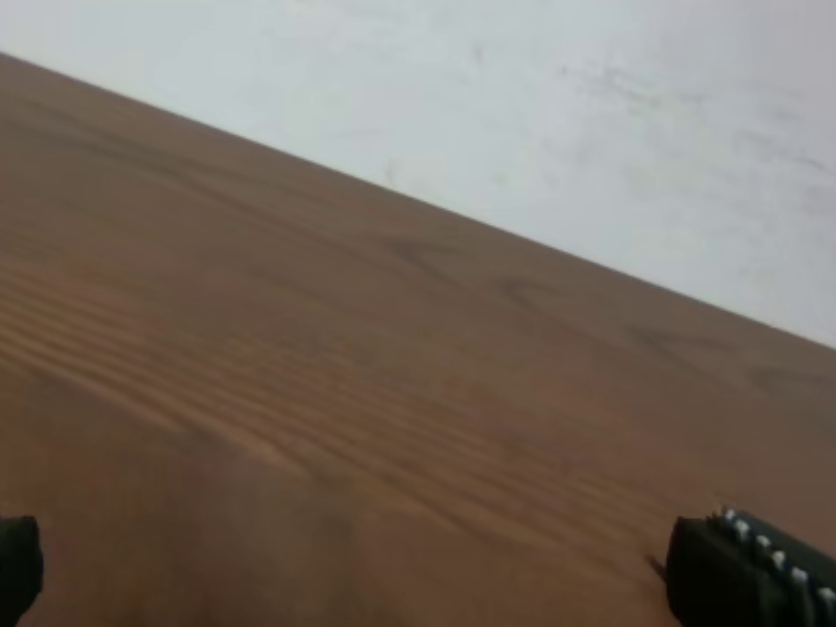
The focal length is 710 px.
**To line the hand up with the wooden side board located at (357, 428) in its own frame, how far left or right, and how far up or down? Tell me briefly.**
Go 0.1 cm to the left and 14.4 cm down.

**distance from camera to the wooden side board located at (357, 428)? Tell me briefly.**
It's 36.0 cm away.

